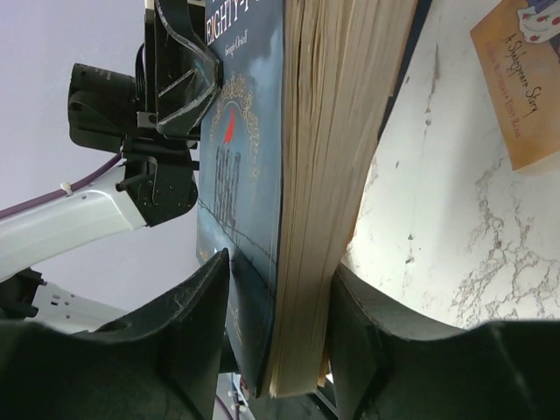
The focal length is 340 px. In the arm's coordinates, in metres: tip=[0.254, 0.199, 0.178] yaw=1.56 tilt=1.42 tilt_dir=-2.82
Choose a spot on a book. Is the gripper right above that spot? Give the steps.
Book: pixel (516, 39)
Where the gripper would land: (273, 258)
Gap right in the image ≈ 0.049 m
Gap up in the image ≈ 0.144 m
Image right, in the arm's axes = (cos(yaw), sin(yaw)) = (cos(1.56), sin(1.56)) = (0.011, 1.000)
Image up, in the arm's axes = (-sin(yaw), cos(yaw)) = (-1.000, 0.011)
Move = gap right × image right + gap up × image up = 0.049 × (0.011, 1.000) + 0.144 × (-1.000, 0.011) = (-0.143, 0.051) m
Target = tip + move = (0.254, 0.199) + (-0.143, 0.051) = (0.111, 0.250) m
Distance to move = √((-0.143)² + 0.051²) = 0.152 m
Lined up (within 0.02 m)? 0.152 ≥ 0.02, so no
